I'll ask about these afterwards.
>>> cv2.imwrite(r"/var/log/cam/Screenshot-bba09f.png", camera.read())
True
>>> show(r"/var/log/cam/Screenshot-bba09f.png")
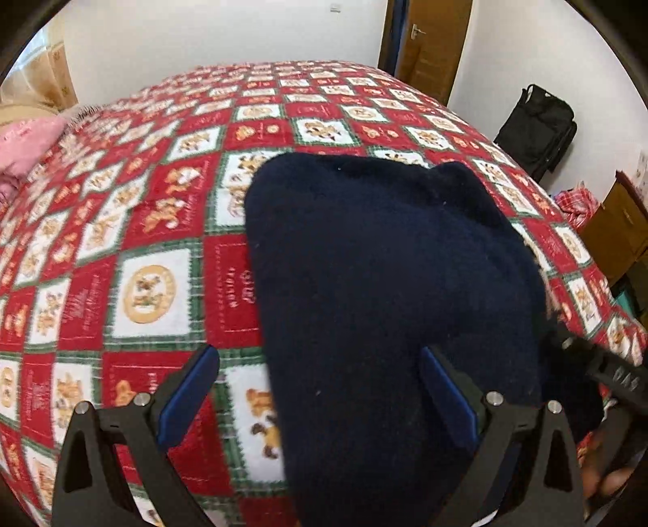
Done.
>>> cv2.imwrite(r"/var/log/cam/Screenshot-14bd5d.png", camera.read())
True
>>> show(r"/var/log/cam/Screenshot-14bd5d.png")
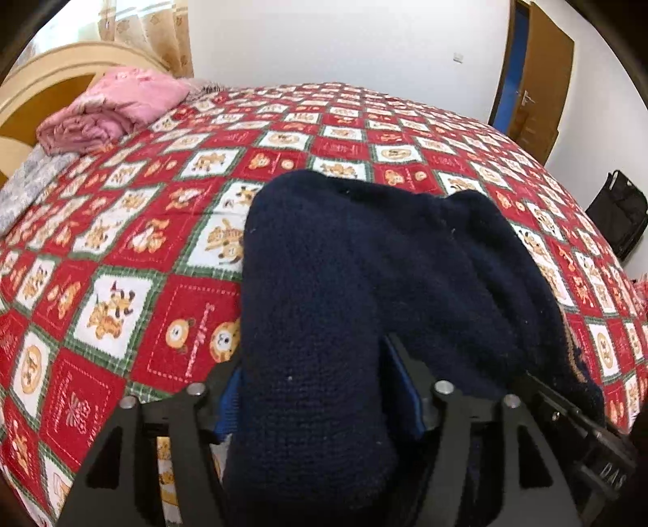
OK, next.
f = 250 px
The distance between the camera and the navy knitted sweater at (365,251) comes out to 5.2 in.
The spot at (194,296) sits 6.7 in from the camera.
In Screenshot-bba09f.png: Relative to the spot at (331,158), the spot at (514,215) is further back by 2.8 in.
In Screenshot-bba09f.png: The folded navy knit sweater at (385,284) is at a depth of 4.7 in.
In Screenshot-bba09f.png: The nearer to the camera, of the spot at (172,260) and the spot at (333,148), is the spot at (172,260).
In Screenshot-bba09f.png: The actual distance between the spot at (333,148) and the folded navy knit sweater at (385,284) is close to 9.6 in.
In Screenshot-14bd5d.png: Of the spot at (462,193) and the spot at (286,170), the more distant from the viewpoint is the spot at (286,170).
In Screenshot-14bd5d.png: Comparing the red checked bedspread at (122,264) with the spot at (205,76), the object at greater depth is the spot at (205,76).
